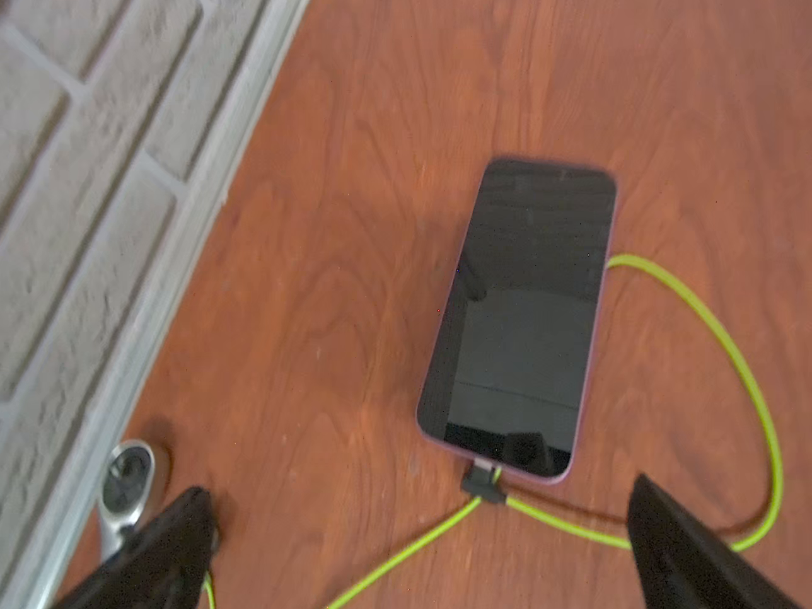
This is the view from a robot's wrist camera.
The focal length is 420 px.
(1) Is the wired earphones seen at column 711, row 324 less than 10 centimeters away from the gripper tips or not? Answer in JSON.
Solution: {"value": false}
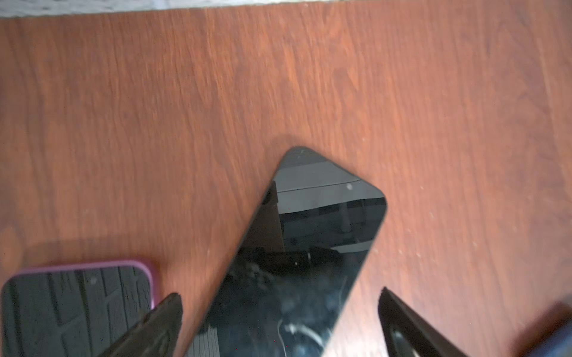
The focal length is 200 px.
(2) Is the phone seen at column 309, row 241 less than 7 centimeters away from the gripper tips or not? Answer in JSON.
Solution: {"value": true}
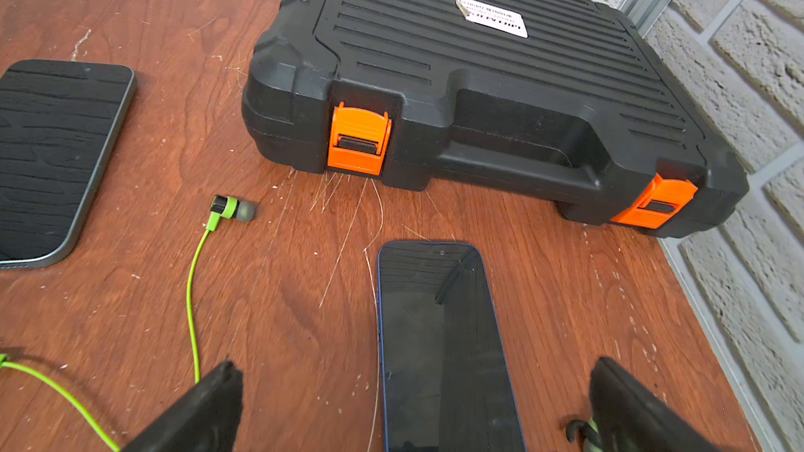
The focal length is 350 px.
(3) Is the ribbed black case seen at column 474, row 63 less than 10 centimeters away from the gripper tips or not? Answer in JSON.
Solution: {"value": false}
